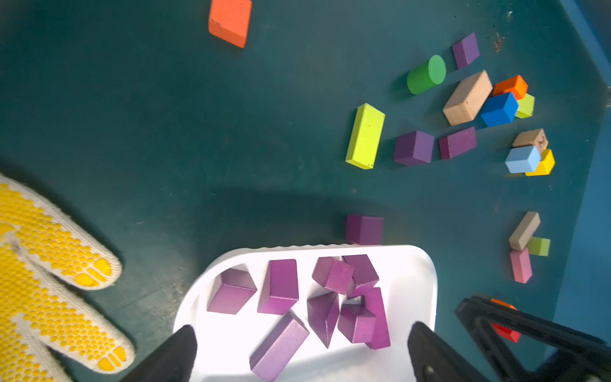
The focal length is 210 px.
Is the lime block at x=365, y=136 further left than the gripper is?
no

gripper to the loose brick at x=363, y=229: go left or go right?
right

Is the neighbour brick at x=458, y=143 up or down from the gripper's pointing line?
up

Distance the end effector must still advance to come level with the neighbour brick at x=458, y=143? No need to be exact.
approximately 24 centimeters

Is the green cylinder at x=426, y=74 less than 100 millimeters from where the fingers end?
no

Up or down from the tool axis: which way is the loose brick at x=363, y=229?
down

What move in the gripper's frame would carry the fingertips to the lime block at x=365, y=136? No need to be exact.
right 7 centimeters; up 5 centimeters; forward 18 centimeters

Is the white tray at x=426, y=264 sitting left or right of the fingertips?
right

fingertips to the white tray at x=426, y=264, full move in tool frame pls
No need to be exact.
right 13 centimeters; down 6 centimeters; forward 11 centimeters

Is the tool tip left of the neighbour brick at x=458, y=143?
yes

